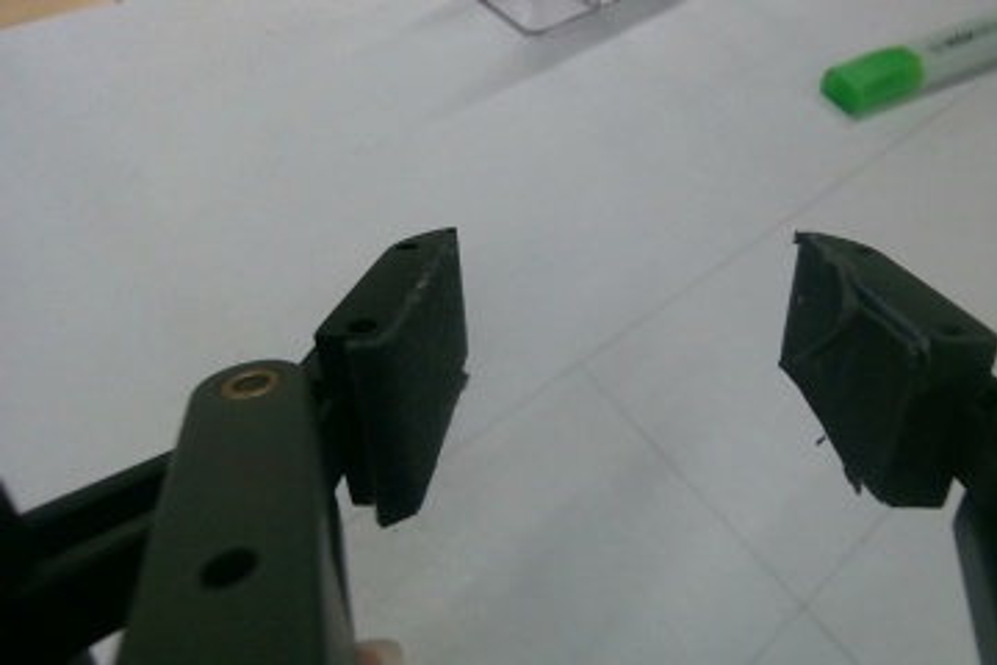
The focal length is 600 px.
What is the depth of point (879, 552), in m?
0.166
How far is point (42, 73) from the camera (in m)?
0.259
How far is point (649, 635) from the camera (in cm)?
15.3
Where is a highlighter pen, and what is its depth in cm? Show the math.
Location: (895, 73)
Endpoints: (922, 38), (938, 86)
Span in pixels = √((938 − 922)² + (86 − 38)²) = 51 px
Real span ≈ 2.4 cm
Depth = focal length × real span ÷ span in pixels = 600 × 2.4 ÷ 51 = 28.2 cm
